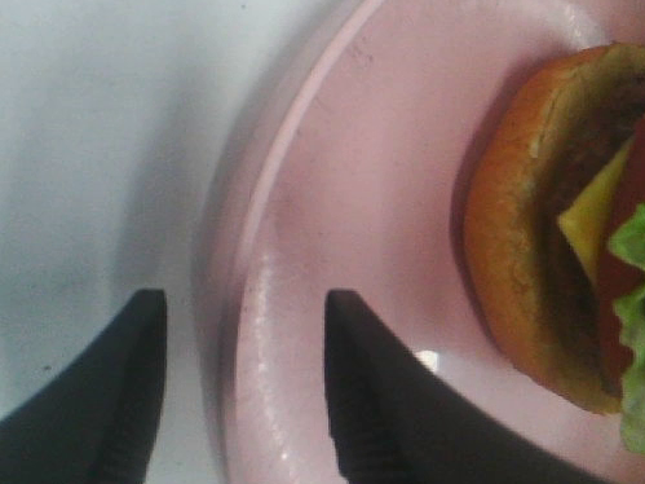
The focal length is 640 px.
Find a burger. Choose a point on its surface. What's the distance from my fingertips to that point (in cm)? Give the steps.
Where the fingertips would meet: at (249, 334), depth ≈ 12.0 cm
Burger: at (562, 216), depth ≈ 14.8 cm
Ahead = object depth − fingertip depth = 14.8 − 12.0 = 2.8 cm
Right of the fingertips ≈ 7.1 cm
Down from the fingertips ≈ -2.0 cm
Distance = √(ahead² + right² + down²) = √(2.8² + 7.1² + (-2.0)²) = 7.9 cm
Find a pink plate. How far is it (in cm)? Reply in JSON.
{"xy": [341, 194], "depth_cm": 16.1}
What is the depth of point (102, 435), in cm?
7.1
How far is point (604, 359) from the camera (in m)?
0.148
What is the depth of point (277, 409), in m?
0.157
